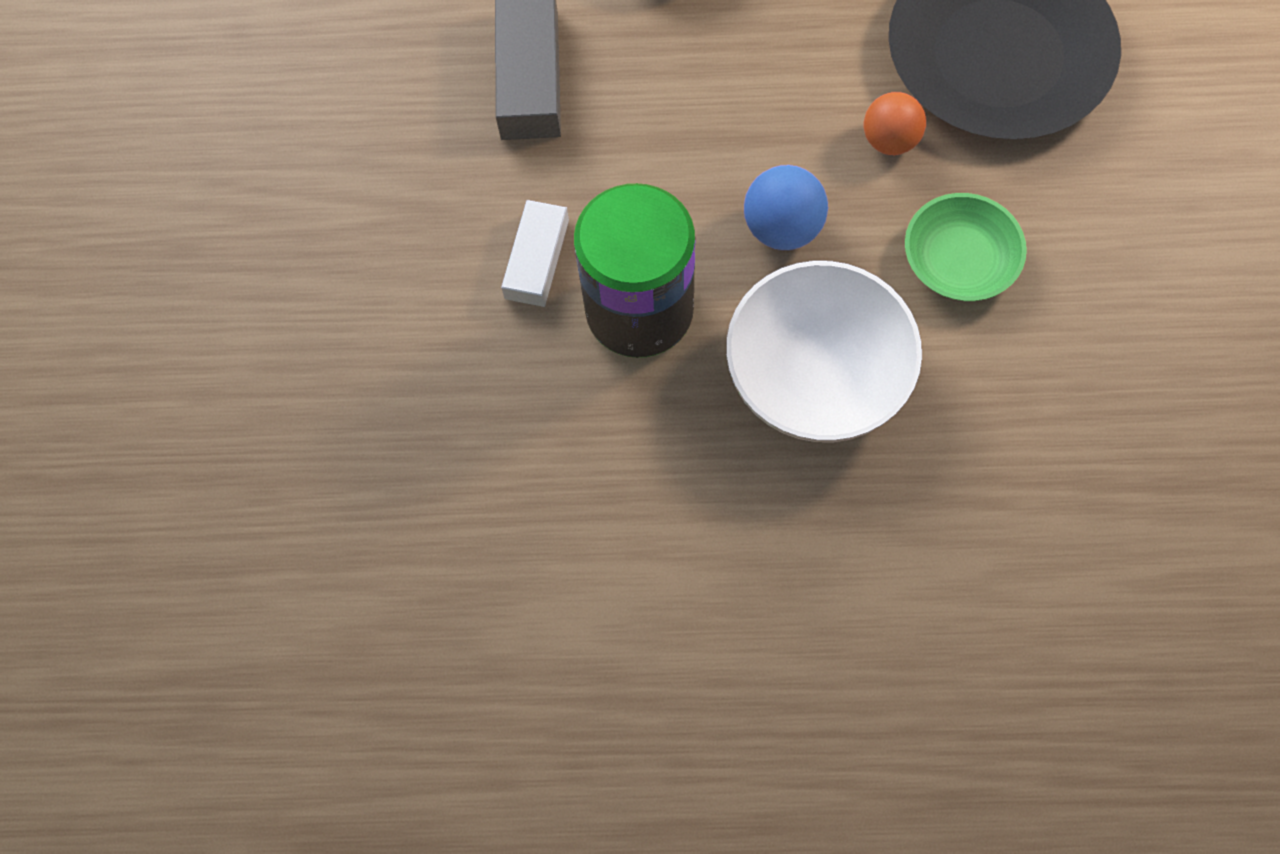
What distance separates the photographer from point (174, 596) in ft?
2.778

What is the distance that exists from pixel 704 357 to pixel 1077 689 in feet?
1.038

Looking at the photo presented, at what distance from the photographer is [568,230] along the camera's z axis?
0.928 metres

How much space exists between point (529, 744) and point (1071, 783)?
32.6 centimetres

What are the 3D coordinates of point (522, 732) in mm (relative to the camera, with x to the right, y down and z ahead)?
(-72, 187, 811)

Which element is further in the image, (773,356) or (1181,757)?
(773,356)

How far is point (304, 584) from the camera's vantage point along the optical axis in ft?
2.779

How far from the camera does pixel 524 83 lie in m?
0.934

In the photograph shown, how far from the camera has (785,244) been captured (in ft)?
2.909

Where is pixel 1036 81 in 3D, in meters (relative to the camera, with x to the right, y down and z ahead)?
(0.286, -0.249, 0.954)

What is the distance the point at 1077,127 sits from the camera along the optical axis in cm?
94.4

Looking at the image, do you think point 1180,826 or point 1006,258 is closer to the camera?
point 1180,826

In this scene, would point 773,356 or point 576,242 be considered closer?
point 576,242

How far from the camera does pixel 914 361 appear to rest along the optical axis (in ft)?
2.780

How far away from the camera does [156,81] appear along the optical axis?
0.981 metres

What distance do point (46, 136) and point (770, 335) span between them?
0.548m

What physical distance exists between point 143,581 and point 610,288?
356 mm
